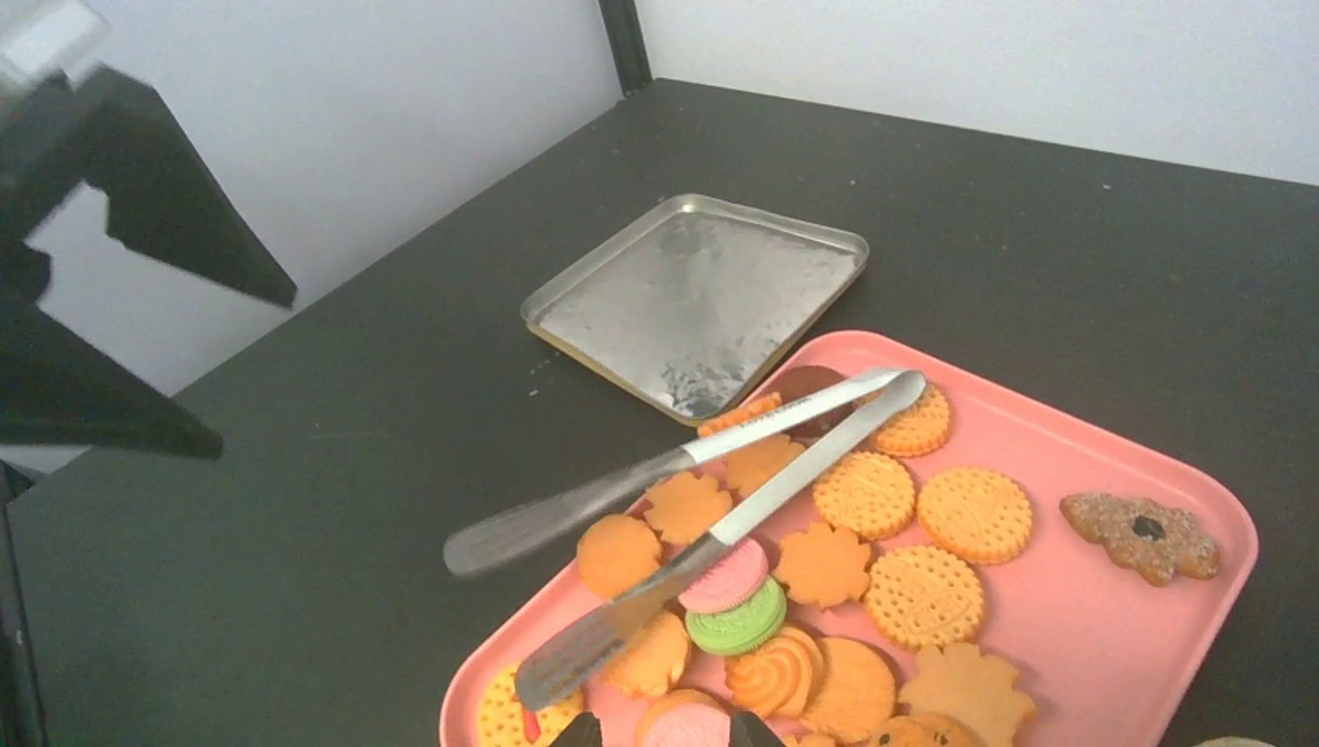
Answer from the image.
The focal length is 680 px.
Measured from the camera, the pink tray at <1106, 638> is 25.9cm away.
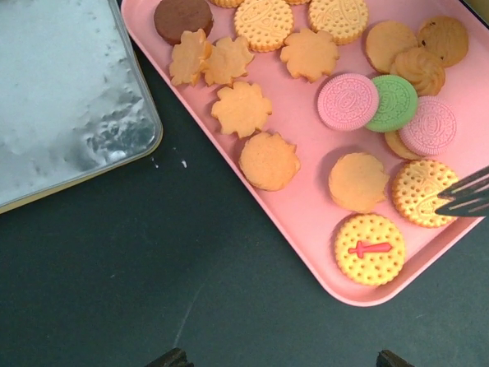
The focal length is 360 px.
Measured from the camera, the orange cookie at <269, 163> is 24.5cm away.
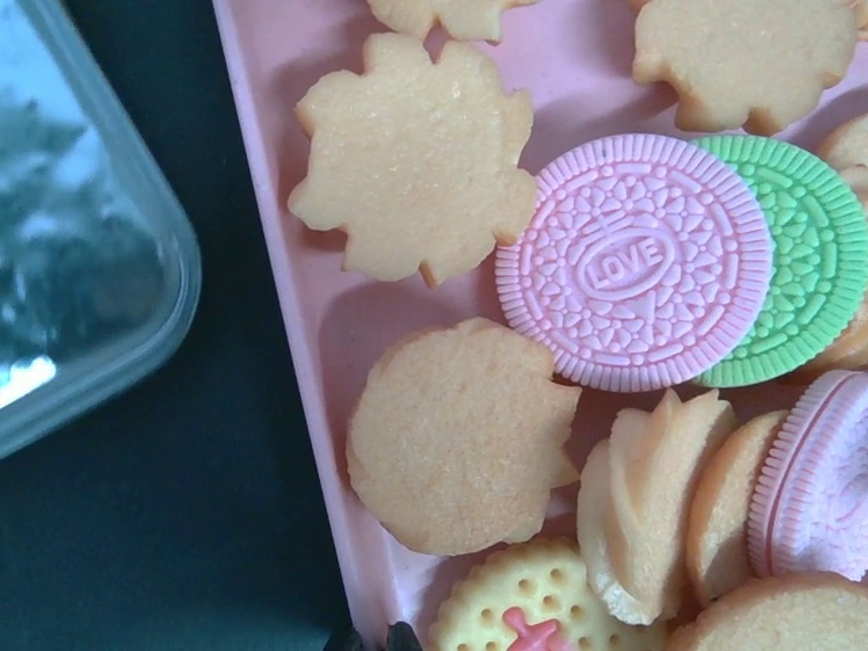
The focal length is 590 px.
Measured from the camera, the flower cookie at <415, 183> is 10.4cm away.
